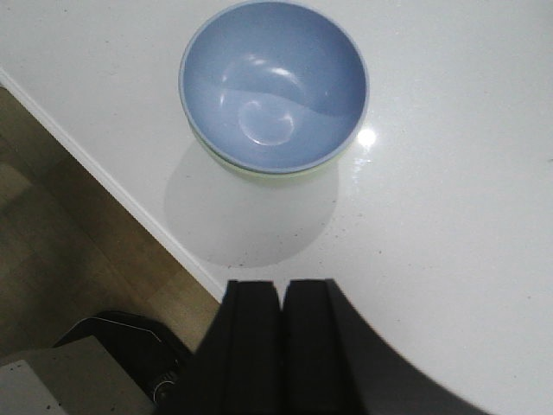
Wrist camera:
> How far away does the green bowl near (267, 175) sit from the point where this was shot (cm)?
The depth is 30.6 centimetres.
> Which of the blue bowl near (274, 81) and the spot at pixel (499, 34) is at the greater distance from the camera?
I think the spot at pixel (499, 34).
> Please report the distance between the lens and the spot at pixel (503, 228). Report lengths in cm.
I'd estimate 34.9 centimetres.
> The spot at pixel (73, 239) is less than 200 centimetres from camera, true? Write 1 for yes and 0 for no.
1
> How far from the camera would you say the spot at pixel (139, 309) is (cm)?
The camera is 110.8 centimetres from the spot at pixel (139, 309).
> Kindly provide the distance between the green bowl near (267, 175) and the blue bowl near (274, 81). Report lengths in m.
Close to 0.105 metres.
